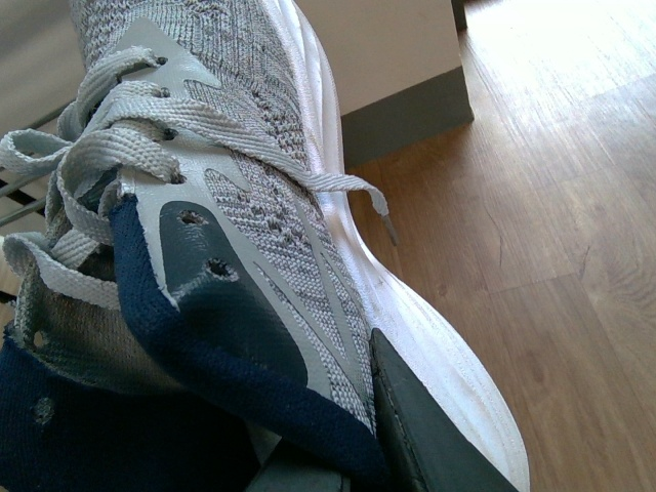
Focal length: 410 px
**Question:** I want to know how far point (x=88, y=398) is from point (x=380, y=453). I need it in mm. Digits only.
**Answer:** 72

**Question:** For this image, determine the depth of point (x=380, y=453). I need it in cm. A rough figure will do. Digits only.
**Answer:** 6

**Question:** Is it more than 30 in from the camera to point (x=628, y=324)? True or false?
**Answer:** False

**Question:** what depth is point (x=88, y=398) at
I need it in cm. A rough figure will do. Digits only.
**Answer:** 9

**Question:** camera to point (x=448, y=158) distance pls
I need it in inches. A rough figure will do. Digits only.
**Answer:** 26

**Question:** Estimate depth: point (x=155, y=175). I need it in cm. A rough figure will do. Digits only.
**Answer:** 8

